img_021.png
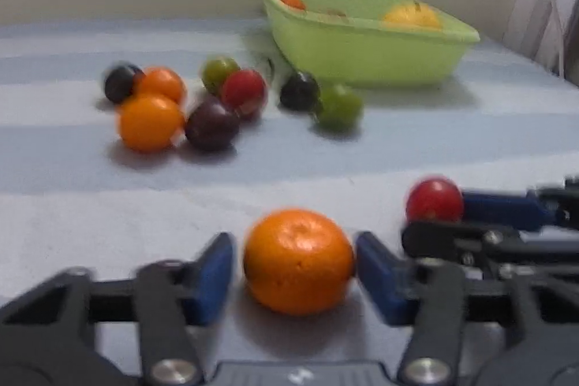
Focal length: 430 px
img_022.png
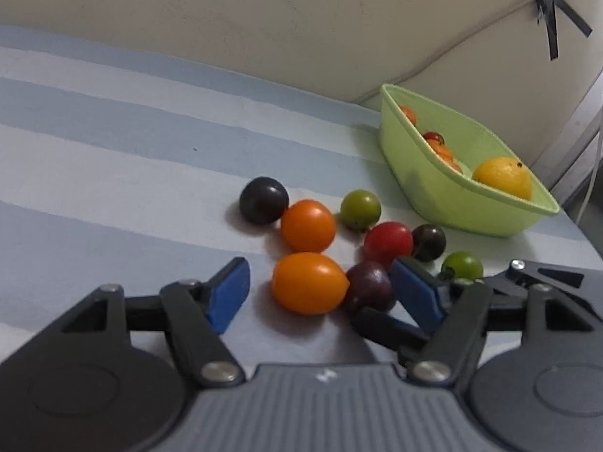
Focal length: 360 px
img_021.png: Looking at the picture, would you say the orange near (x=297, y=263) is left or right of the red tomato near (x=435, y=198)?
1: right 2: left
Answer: 2
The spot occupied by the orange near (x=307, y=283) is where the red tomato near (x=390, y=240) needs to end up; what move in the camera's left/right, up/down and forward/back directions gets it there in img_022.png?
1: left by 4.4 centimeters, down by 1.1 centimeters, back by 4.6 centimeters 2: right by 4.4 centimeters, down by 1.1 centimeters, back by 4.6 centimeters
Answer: 1
